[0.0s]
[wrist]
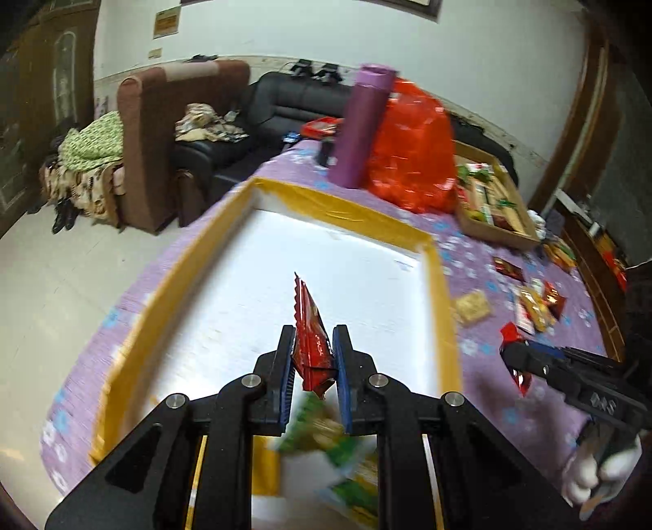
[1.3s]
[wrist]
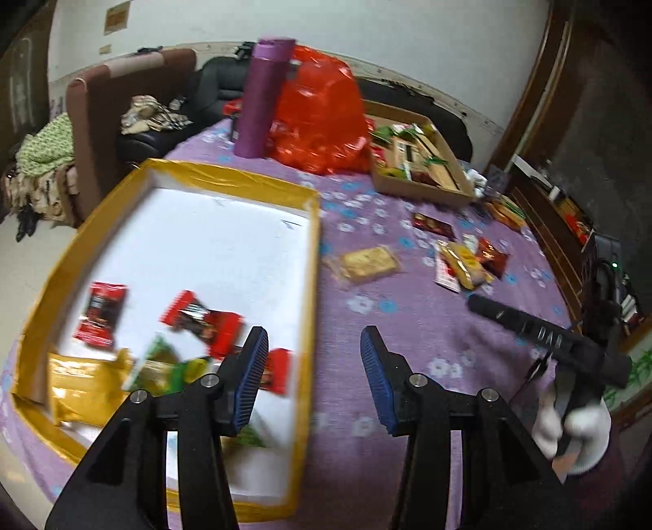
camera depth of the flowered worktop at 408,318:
25.4 centimeters
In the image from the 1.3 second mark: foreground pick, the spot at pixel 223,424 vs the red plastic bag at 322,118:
the spot at pixel 223,424
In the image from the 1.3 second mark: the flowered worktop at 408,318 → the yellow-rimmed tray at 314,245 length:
12.8 centimeters
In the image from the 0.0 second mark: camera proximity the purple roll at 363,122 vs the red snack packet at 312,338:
the red snack packet
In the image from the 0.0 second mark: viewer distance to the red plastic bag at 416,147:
35.8 centimeters
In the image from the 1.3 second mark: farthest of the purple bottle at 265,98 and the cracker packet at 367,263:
the purple bottle
